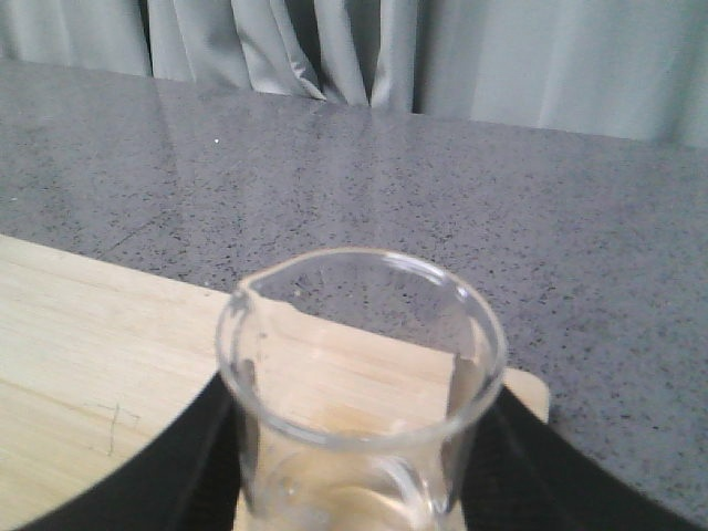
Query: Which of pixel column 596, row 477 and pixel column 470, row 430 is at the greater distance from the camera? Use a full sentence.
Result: In terms of distance to the camera, between pixel column 596, row 477 and pixel column 470, row 430 the larger belongs to pixel column 470, row 430.
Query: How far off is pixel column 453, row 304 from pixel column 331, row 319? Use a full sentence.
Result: Going straight from pixel column 331, row 319 to pixel column 453, row 304 covers 2.5 centimeters.
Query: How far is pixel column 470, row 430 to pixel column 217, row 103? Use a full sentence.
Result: The direct distance between pixel column 470, row 430 and pixel column 217, row 103 works out to 47.0 centimeters.
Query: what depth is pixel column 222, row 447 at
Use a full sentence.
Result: Looking through the camera, pixel column 222, row 447 is about 8.9 centimeters away.
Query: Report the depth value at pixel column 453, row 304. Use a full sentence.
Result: The camera sees pixel column 453, row 304 at a depth of 9.7 centimeters.
